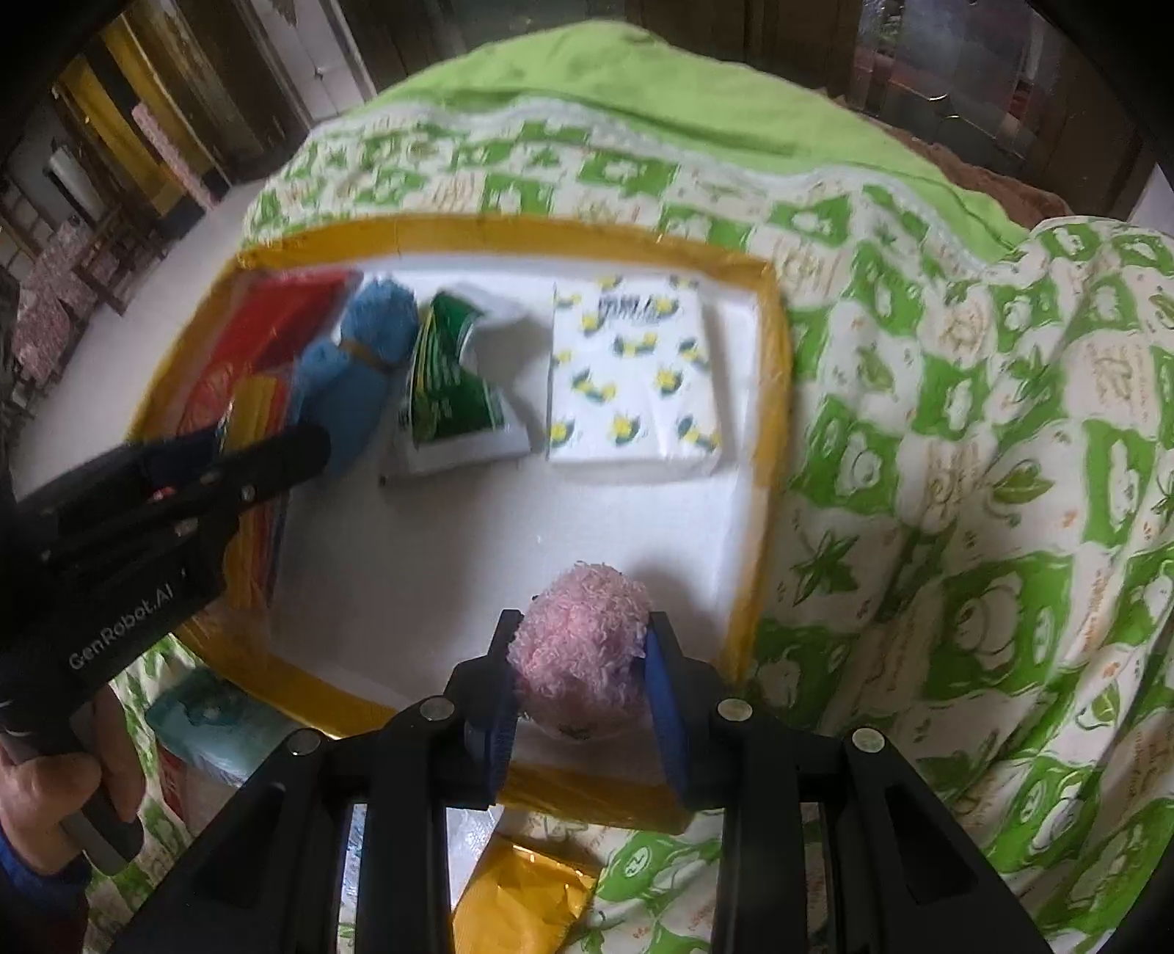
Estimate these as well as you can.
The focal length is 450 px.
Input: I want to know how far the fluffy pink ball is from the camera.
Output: about 3.8 in
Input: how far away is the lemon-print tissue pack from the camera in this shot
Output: about 5.4 in
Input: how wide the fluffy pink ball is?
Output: about 1.2 in
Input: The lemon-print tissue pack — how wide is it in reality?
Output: about 2.1 in
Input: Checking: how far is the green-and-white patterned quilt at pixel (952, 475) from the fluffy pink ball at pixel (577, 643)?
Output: about 6.0 in
